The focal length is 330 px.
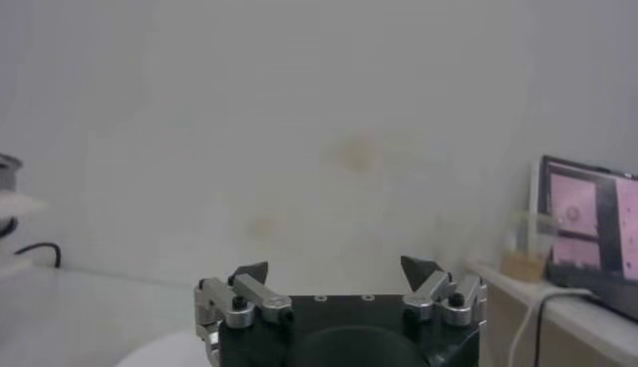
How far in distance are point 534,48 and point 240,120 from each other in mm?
608

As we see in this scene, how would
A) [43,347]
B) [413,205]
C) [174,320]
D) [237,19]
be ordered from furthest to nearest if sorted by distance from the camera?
[413,205], [237,19], [174,320], [43,347]

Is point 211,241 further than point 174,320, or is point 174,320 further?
point 211,241

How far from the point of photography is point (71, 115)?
23.40 inches

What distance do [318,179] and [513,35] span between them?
1.598ft

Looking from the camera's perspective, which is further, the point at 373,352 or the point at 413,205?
the point at 413,205

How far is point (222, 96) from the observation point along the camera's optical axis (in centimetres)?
60.5

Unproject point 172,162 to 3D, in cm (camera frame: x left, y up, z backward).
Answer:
(27.7, 5.1, -61.0)

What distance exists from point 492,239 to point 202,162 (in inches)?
24.26

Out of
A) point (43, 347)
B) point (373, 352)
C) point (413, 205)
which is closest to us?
point (373, 352)

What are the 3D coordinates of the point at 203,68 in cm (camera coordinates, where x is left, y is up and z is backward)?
(21.5, 22.1, -59.6)

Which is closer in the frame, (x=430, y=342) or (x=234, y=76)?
(x=430, y=342)

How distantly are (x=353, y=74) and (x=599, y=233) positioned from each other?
587mm

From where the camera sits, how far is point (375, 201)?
66.2cm

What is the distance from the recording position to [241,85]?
0.606 meters

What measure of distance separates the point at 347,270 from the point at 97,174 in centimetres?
51.2

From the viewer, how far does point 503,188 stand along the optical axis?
0.689m

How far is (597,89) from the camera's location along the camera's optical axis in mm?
687

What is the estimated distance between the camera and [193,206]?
0.623 metres

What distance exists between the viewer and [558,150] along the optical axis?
2.274ft

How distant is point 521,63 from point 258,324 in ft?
2.444

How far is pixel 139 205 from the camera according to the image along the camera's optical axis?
24.09 inches

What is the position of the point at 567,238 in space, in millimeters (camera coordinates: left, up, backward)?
(-483, -96, -638)
